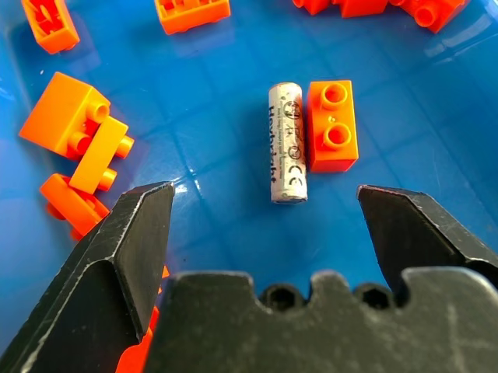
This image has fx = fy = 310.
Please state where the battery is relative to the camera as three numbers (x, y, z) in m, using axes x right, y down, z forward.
(0.016, -0.016, 0.120)

